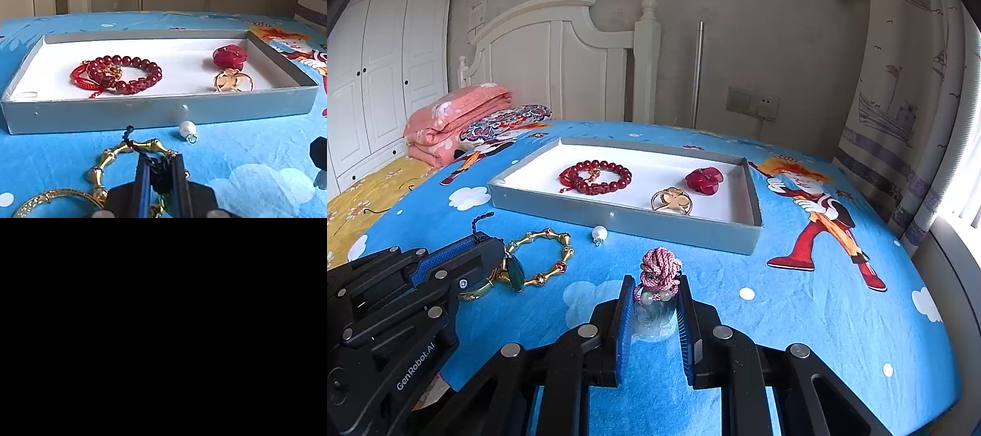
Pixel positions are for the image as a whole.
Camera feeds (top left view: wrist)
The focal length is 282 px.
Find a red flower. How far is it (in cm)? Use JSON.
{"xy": [229, 57], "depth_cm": 32.0}
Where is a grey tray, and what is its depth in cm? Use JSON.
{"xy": [117, 112], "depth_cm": 22.0}
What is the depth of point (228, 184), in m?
0.183
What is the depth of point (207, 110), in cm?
23.5
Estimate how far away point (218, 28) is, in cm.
50.8
